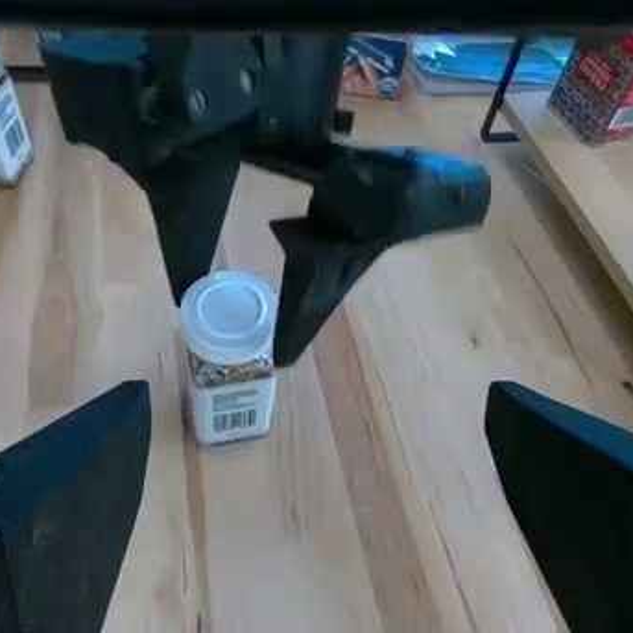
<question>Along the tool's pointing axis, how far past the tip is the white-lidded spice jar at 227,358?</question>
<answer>145 mm</answer>
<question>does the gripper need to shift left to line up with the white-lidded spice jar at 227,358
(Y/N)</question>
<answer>Y</answer>
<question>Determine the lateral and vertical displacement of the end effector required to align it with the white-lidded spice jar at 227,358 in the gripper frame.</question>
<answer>28 mm left, then 61 mm down</answer>
